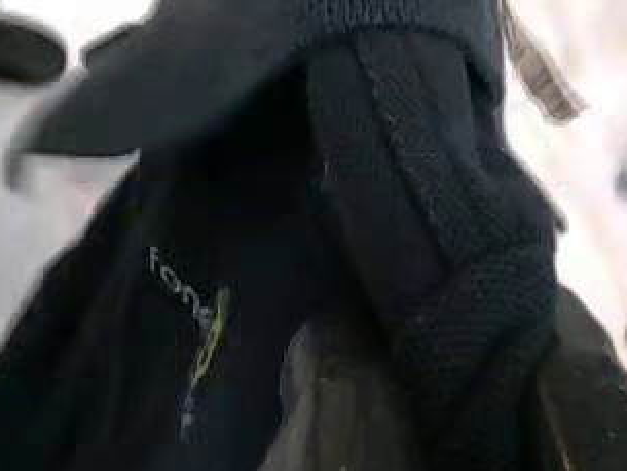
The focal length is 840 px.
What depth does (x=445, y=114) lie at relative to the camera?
0.276 feet

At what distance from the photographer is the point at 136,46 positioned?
132mm

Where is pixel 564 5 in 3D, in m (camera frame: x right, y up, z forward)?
(0.313, 0.287, 1.040)

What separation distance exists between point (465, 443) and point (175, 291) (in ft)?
0.343

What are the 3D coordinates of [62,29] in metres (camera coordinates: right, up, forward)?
(-0.252, 0.206, 0.850)

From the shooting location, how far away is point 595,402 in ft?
0.211

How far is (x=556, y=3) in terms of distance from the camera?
3.398 feet

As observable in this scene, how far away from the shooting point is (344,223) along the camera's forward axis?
3.31 inches

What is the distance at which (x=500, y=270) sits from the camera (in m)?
0.073

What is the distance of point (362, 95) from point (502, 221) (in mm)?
20

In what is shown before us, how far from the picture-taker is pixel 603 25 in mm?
1053

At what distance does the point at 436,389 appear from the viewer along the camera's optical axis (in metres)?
0.070

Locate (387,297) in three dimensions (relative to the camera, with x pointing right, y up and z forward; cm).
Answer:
(0.7, -0.6, 7.7)

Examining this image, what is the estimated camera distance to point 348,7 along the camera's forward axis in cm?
9.1
